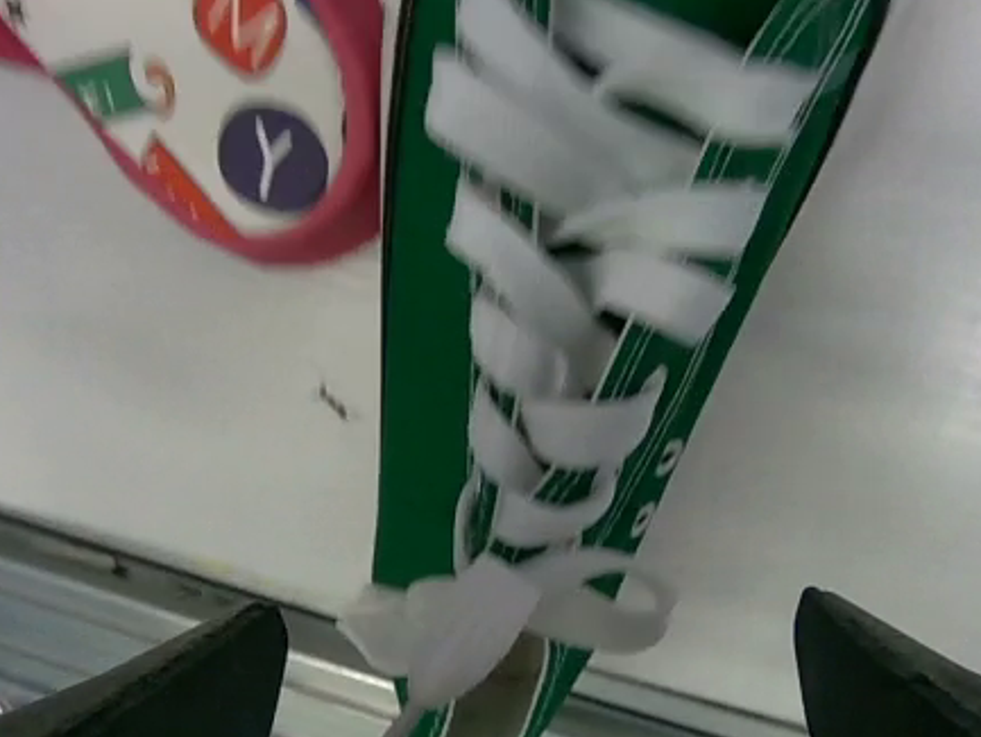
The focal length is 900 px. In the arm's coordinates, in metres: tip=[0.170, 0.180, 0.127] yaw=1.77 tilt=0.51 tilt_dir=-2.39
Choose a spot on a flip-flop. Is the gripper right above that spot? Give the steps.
Flip-flop: at (218, 71)
Where the gripper would land: (575, 550)
Gap right in the image ≈ -0.091 m
Gap up in the image ≈ 0.084 m
Image right, in the arm's axes = (cos(yaw), sin(yaw)) = (cos(1.77), sin(1.77)) = (-0.198, 0.980)
Image up, in the arm's axes = (-sin(yaw), cos(yaw)) = (-0.980, -0.198)
Move = gap right × image right + gap up × image up = -0.091 × (-0.198, 0.980) + 0.084 × (-0.980, -0.198) = (-0.064, -0.106) m
Target = tip + move = (0.170, 0.180) + (-0.064, -0.106) = (0.106, 0.074) m
Length of the move = √((-0.064)² + (-0.106)²) = 0.124 m
Lined up (within 0.02 m)? 0.124 ≥ 0.02, so no
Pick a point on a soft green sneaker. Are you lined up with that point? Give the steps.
Soft green sneaker: at (617, 116)
Where the gripper would land: (575, 550)
Gap right in the image ≈ 0.006 m
Gap up in the image ≈ 0.075 m
Image right, in the arm's axes = (cos(yaw), sin(yaw)) = (cos(1.77), sin(1.77)) = (-0.198, 0.980)
Image up, in the arm's axes = (-sin(yaw), cos(yaw)) = (-0.980, -0.198)
Move = gap right × image right + gap up × image up = 0.006 × (-0.198, 0.980) + 0.075 × (-0.980, -0.198) = (-0.075, -0.009) m
Target = tip + move = (0.170, 0.180) + (-0.075, -0.009) = (0.095, 0.171) m
Length of the move = √((-0.075)² + (-0.009)²) = 0.076 m
Lined up (within 0.02 m)? 0.076 ≥ 0.02, so no
